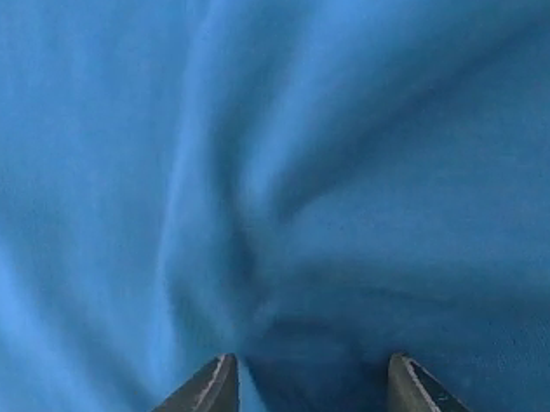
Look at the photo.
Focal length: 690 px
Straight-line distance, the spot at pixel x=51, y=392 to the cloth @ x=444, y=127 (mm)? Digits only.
135
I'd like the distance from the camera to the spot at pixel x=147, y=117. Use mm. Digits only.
160
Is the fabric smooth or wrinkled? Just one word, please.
Wrinkled
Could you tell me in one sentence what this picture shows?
It's a close-up of rumpled blue fabric filling the view, with the two dark tips of a gripper at the bottom edge.
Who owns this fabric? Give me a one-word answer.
Unknown
